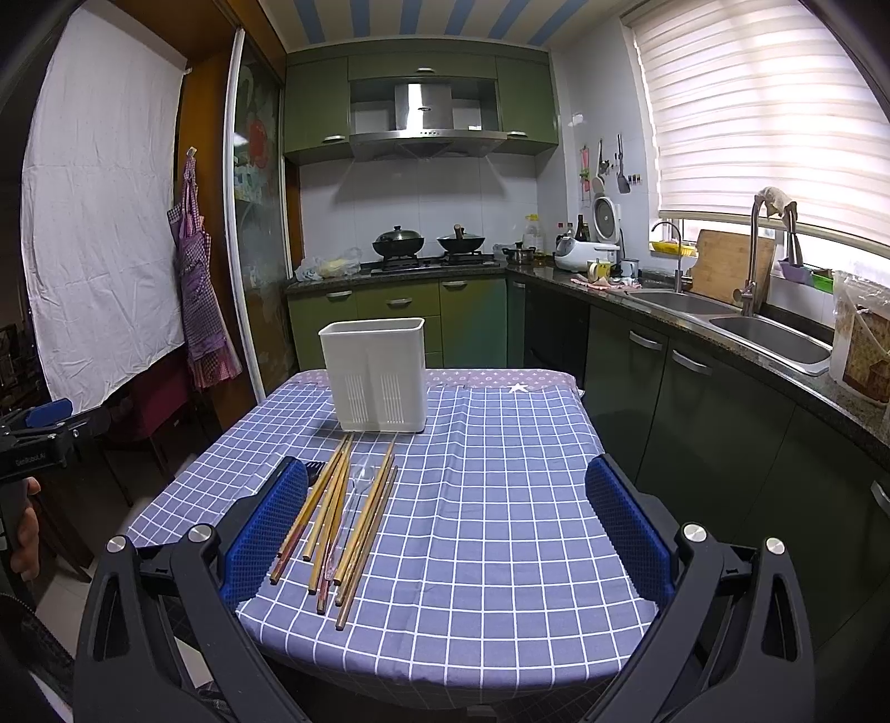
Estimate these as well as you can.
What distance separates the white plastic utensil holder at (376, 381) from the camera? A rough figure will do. 47 centimeters
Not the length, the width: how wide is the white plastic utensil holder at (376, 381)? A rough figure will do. 14 centimeters
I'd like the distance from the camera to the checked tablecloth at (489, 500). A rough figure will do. 36 centimeters
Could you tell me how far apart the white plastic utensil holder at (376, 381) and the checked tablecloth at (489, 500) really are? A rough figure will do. 22 centimeters
